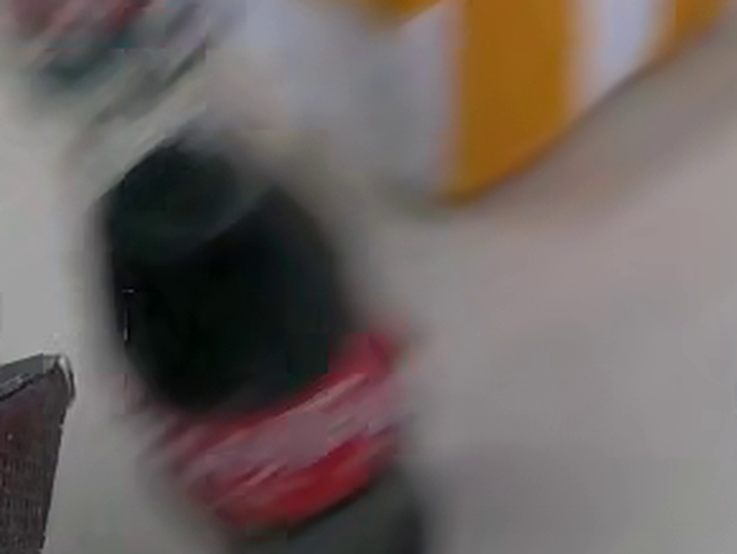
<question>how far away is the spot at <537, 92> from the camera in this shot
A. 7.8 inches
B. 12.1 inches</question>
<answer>B</answer>
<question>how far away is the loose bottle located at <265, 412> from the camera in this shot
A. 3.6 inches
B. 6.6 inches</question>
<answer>B</answer>
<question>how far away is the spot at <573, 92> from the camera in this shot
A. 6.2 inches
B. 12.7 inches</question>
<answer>B</answer>
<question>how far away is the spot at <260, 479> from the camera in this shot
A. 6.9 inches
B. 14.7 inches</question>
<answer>A</answer>
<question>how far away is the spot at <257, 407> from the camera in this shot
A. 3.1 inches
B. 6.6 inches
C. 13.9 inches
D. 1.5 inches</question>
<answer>B</answer>
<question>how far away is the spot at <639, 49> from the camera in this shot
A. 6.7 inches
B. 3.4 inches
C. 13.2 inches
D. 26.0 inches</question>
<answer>C</answer>
